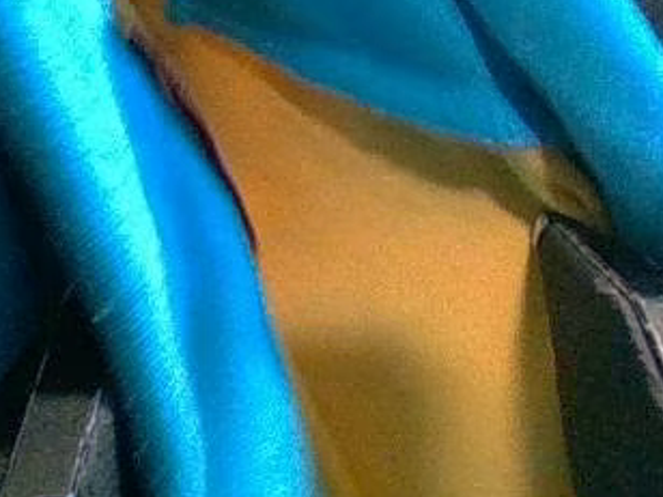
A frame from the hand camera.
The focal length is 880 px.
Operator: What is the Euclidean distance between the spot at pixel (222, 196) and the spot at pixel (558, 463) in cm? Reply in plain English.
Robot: About 4.8 cm.
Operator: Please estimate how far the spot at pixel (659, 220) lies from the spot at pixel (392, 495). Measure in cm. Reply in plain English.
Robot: Roughly 4.4 cm in a straight line.
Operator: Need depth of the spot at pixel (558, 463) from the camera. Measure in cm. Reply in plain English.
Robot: The camera is 10.4 cm from the spot at pixel (558, 463).
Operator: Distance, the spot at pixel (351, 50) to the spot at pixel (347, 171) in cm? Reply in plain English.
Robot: 1.6 cm or so.
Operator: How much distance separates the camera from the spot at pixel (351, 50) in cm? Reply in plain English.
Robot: 9.9 cm.
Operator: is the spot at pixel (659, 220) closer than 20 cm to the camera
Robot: yes
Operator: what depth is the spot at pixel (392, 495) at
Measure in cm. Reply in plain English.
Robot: 10.9 cm or so.
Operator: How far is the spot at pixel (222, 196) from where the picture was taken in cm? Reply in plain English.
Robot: Approximately 9.6 cm.
